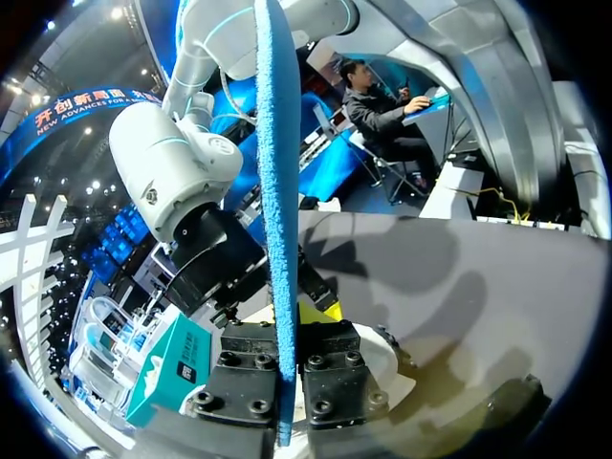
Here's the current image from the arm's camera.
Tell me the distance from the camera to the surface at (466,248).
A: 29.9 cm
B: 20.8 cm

B

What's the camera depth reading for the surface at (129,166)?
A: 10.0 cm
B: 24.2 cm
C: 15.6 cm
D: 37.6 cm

C

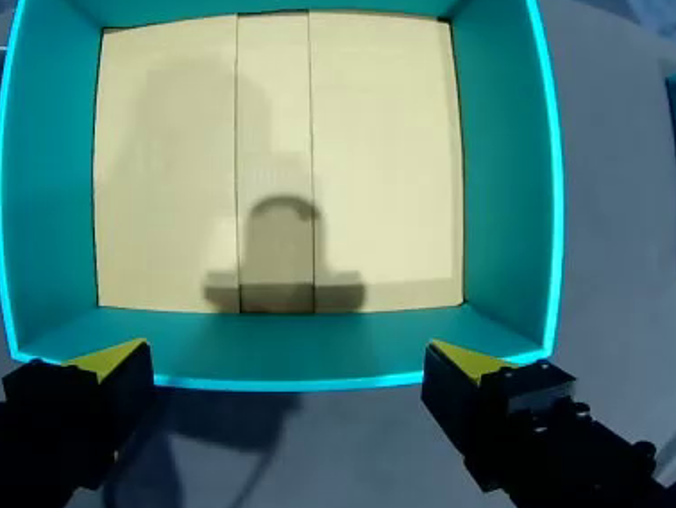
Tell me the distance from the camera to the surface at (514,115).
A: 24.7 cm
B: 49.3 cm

A

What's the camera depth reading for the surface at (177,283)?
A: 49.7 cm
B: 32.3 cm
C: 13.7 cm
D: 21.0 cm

B

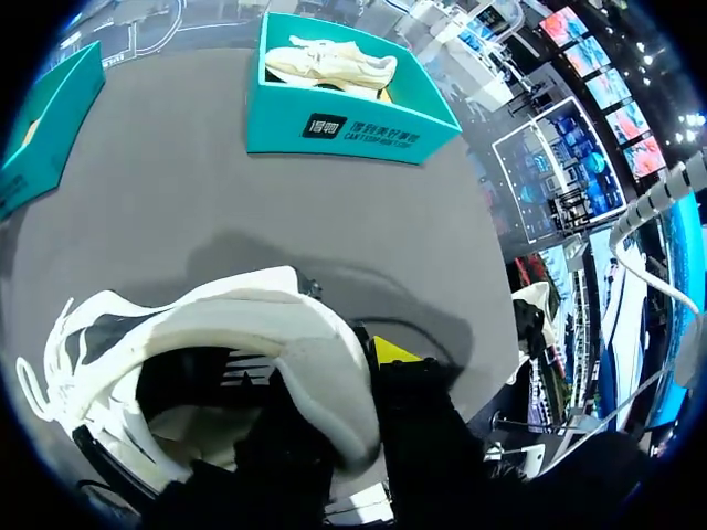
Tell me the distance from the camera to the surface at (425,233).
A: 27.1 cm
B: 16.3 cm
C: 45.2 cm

C

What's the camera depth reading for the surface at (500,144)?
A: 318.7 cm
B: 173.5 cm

A

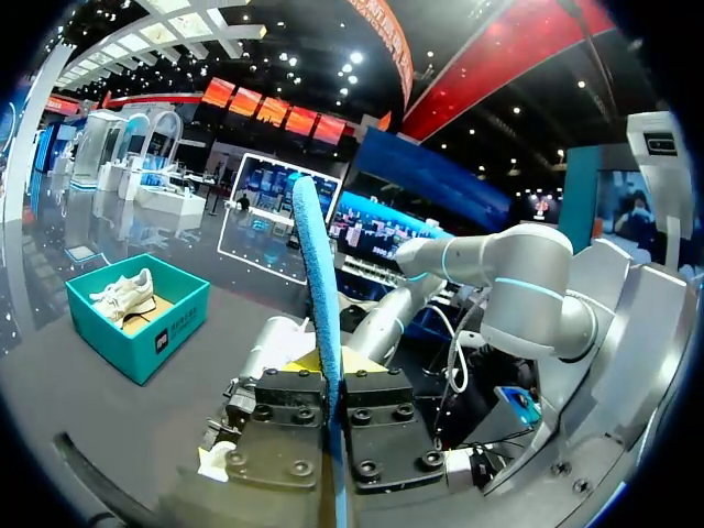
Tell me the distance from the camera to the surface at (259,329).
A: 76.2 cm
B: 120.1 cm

A

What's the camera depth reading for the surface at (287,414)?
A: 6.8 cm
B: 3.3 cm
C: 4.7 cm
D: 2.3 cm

A

